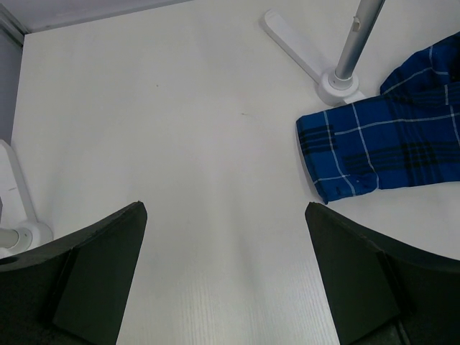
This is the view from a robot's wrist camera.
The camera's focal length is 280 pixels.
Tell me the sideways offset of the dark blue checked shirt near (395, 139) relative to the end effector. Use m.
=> Right: 0.228 m
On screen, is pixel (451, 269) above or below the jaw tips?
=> Below
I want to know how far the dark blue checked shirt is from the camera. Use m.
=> Approximately 0.383 m
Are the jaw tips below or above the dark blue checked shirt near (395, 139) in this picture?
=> Below
